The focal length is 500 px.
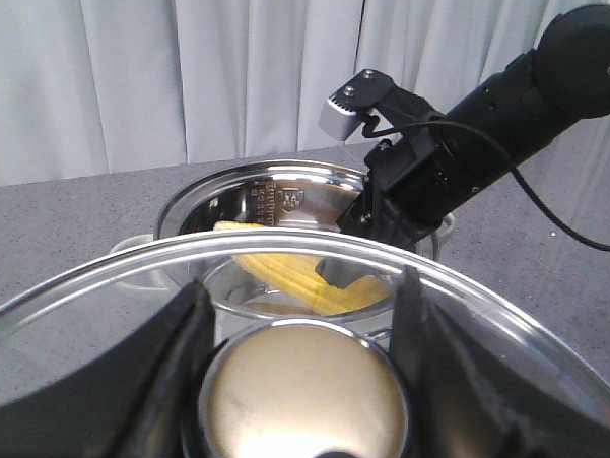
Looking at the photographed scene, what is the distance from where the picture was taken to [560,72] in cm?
26.4

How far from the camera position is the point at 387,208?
1.121ft

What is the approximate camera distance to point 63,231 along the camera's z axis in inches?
24.47

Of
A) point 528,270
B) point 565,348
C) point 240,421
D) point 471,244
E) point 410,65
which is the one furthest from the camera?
point 410,65

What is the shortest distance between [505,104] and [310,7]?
520 millimetres

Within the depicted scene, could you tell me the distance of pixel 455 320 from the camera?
9.9 cm

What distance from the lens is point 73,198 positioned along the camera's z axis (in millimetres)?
684

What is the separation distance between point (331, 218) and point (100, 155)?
0.393m

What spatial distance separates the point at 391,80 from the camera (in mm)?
348

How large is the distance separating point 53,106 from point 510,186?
2.230 ft

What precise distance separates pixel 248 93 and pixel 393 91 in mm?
457

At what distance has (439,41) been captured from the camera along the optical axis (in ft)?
2.746

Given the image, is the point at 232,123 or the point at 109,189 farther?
the point at 232,123

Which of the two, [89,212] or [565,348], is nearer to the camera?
[565,348]

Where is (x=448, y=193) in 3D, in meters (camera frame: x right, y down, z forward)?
(0.096, -0.024, 0.331)

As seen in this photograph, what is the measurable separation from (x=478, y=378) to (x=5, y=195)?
29.19 inches

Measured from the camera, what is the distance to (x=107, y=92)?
0.674m

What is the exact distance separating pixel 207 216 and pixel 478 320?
333 millimetres

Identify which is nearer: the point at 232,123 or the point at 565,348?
the point at 565,348

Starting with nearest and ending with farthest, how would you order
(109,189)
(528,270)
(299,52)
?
(528,270)
(109,189)
(299,52)

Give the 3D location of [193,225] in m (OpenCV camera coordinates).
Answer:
(-0.098, -0.003, 0.440)

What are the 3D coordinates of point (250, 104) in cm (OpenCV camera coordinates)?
(-8.6, -19.5, 77.3)

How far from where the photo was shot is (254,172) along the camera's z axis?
50.7cm
